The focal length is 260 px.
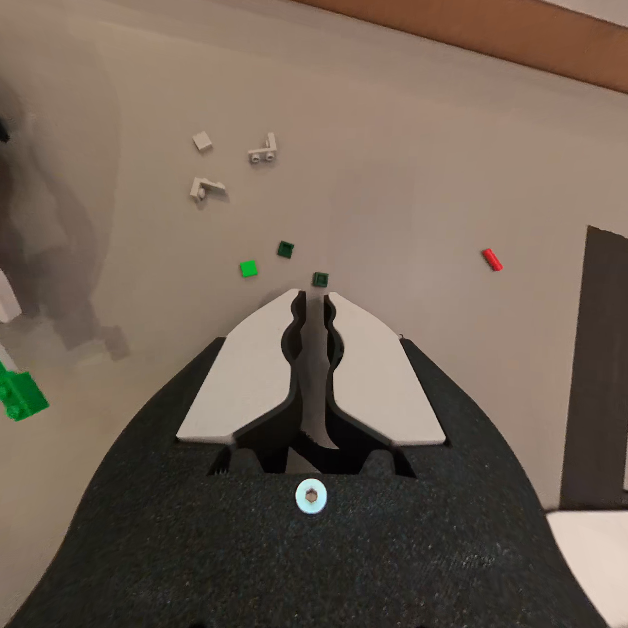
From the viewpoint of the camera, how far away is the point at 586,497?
0.569 ft

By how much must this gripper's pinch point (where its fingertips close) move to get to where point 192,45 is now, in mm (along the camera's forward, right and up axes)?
(4, -68, 141)

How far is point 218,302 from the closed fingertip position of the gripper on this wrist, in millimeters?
54

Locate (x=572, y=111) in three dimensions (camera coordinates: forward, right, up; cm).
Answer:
(17.8, 17.4, 13.7)

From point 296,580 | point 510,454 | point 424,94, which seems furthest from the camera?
point 424,94

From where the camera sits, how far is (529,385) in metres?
0.170

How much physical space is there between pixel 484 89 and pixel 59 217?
0.263 m

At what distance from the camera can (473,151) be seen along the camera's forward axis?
0.552ft

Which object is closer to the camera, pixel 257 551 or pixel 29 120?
pixel 257 551

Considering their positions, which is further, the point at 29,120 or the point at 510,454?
the point at 29,120

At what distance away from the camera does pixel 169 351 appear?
5.65 inches

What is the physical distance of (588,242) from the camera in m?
0.177

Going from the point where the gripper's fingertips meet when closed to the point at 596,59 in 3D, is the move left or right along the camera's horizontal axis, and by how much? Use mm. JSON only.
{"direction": "right", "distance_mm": 177}

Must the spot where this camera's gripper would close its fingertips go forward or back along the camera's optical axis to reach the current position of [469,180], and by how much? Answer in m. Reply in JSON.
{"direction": "forward", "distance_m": 0.024}

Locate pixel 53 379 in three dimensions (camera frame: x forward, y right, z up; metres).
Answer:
(0.136, -0.135, -0.034)

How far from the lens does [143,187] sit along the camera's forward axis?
0.143m

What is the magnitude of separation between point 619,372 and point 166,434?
26.9 centimetres

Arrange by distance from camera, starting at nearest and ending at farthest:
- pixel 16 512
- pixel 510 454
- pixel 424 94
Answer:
pixel 510 454
pixel 16 512
pixel 424 94

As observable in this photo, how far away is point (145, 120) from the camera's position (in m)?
0.144

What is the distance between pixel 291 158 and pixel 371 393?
14.1cm

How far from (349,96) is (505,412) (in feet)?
0.715

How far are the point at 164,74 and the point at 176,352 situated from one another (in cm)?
15.3

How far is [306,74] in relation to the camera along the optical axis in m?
0.156

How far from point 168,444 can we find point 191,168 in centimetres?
14.4

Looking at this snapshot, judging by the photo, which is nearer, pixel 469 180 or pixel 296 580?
pixel 296 580

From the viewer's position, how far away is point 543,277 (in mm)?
173

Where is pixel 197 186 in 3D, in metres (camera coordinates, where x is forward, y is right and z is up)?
(0.139, -0.061, 0.067)
